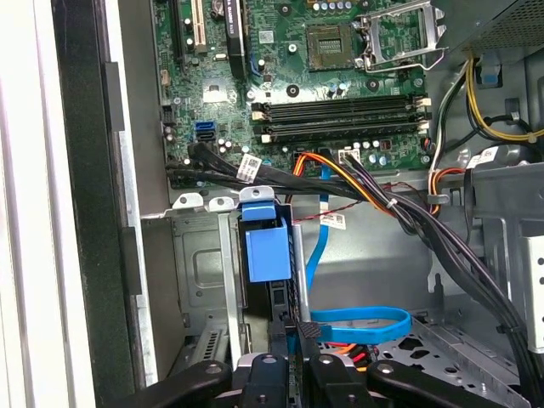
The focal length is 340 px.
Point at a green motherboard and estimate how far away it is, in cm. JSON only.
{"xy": [303, 44], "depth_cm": 31.2}
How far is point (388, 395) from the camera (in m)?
0.103
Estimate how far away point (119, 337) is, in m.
0.152
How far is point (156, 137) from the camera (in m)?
0.280
